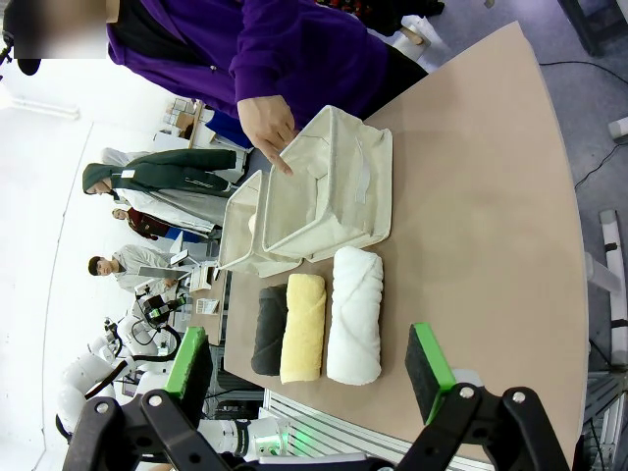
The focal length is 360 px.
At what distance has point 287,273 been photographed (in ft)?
2.957

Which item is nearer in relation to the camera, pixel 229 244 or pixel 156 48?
pixel 156 48

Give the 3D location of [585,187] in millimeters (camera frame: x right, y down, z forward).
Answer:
(942, -190, 976)

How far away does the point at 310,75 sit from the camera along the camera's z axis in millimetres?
789

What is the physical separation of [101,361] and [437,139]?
1.110 metres

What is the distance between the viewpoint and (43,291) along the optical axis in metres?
4.001

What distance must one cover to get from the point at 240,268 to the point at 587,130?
4.228 feet

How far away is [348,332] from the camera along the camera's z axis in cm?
52.2

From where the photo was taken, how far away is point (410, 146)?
583mm

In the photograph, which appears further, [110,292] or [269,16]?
[110,292]

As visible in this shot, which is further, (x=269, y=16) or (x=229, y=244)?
(x=229, y=244)

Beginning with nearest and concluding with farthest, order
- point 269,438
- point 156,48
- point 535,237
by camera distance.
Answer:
1. point 535,237
2. point 156,48
3. point 269,438

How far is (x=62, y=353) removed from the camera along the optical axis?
3825 mm

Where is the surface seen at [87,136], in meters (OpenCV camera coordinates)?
(-3.720, -1.730, 4.819)

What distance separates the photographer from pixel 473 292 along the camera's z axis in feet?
1.388

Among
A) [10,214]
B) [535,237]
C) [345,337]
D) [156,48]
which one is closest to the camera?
[535,237]

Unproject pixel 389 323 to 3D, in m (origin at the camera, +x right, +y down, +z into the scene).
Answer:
(0.118, 0.128, 0.548)

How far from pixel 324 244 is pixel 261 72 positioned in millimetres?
325

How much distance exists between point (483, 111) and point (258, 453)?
1.096 meters

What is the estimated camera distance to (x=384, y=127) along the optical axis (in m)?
0.663

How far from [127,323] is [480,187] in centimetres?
111.9

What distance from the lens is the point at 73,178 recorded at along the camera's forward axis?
471.5 cm

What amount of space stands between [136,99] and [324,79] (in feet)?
15.549
